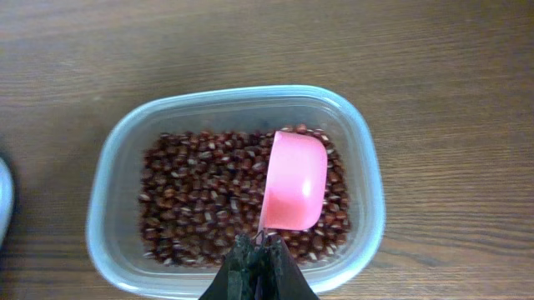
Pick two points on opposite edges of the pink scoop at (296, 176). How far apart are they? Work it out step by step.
True size: about 4.0 cm
Edges: (288, 228), (303, 135)
Size in pixels = sqrt((303 - 288)^2 + (228 - 135)^2) = 94 px
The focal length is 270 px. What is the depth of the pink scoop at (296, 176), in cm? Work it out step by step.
Depth = focal length * true size / size in pixels = 270 * 4.0 / 94 = 11.5 cm
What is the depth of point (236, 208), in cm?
16.5
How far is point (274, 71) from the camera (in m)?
0.268
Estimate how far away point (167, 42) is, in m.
0.302
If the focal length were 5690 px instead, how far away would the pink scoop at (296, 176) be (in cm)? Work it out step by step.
Depth = focal length * true size / size in pixels = 5690 * 4.0 / 94 = 242.1 cm
